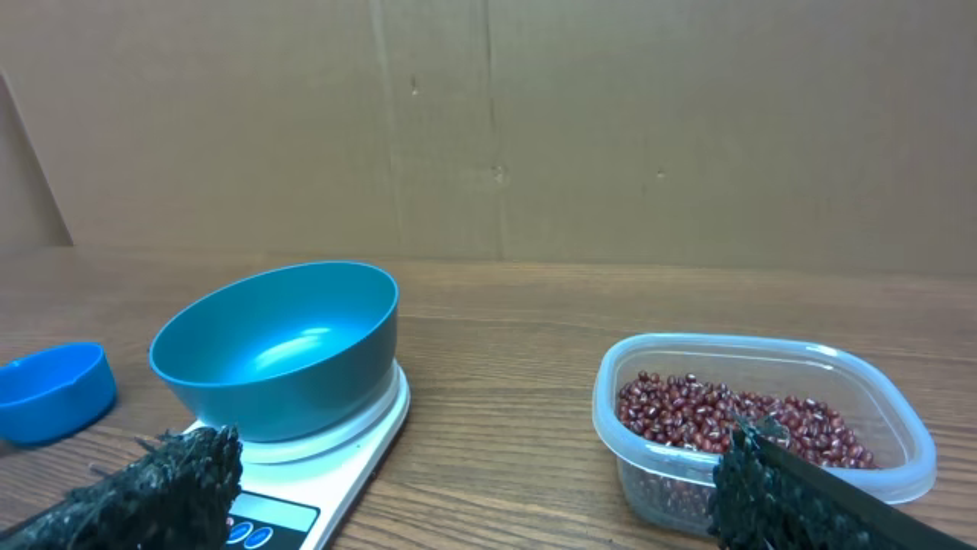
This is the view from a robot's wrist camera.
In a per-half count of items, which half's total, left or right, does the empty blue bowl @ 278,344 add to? Left.
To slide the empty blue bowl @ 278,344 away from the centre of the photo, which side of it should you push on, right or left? Right.
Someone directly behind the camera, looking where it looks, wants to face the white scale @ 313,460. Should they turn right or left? Left.
